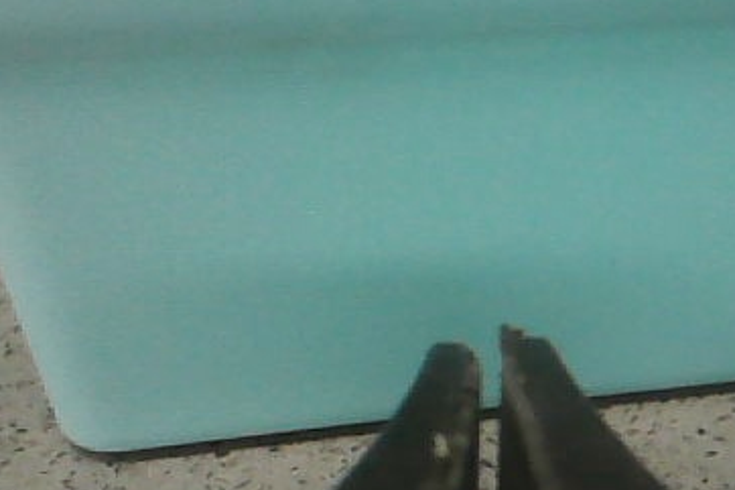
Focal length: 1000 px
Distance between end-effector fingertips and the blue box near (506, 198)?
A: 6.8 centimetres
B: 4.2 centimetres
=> A
